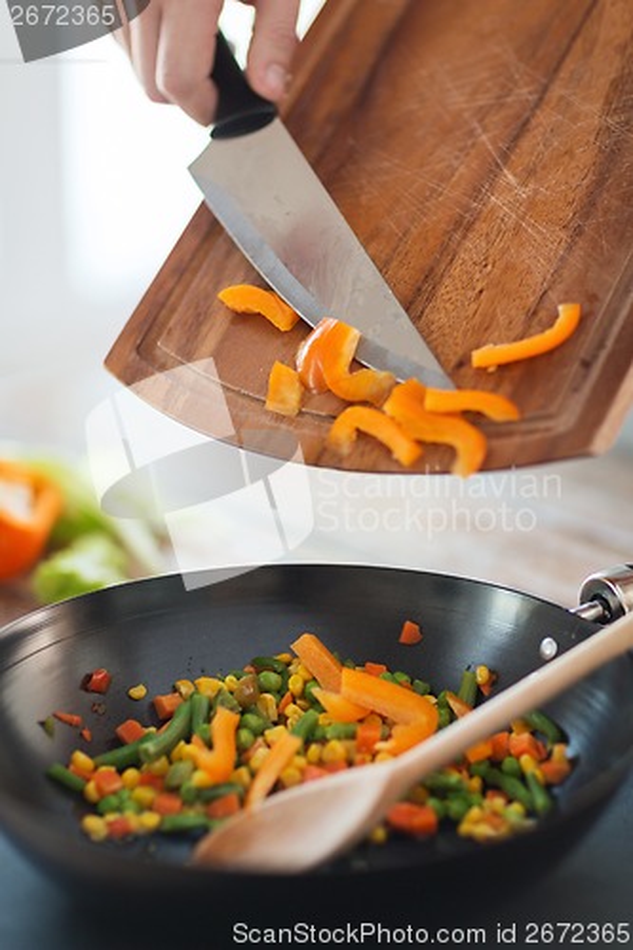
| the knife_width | 5cm |
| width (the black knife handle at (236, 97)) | 2cm |
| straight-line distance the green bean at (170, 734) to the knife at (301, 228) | 25cm |
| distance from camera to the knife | 97cm |
